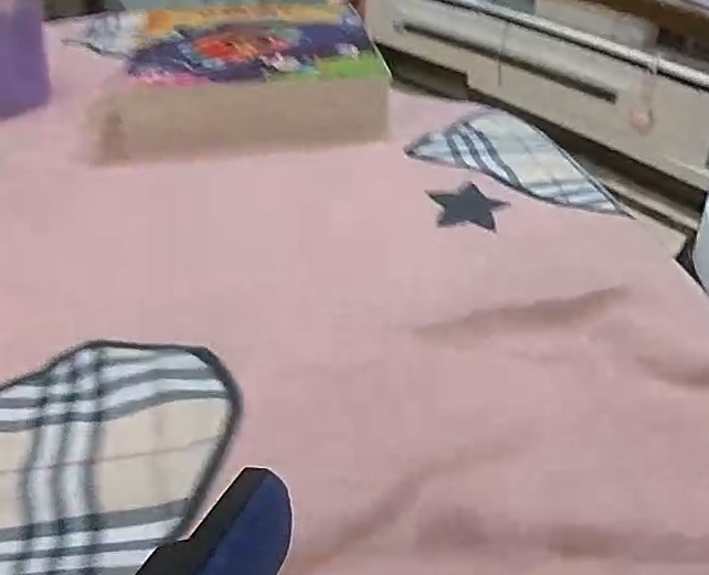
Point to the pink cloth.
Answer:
(432, 406)

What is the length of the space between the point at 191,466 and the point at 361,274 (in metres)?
0.132

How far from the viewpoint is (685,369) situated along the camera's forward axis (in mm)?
259

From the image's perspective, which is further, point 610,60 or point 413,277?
point 610,60

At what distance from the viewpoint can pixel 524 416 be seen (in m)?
0.245

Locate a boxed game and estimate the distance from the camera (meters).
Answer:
[243, 77], 0.422 meters

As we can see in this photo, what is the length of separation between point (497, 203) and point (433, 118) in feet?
0.455

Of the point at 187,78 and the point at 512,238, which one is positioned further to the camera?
the point at 187,78

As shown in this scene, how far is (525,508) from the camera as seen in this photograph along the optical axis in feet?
0.687

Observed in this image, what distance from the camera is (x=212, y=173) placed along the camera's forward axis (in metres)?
0.401

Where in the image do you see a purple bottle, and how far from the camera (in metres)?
(9, 1), 0.447 metres

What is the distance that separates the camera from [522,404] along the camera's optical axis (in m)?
0.250

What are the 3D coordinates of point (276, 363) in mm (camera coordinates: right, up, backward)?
(-31, -30, -270)

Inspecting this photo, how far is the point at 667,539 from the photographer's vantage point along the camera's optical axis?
0.194 metres

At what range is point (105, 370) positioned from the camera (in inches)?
10.38

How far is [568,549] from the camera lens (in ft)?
0.642

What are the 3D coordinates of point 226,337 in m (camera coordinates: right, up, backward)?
(-0.054, -0.020, -0.283)

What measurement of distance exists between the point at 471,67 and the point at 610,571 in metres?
1.704

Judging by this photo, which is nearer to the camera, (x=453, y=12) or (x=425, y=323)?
(x=425, y=323)

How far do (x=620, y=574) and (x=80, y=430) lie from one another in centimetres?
19.4
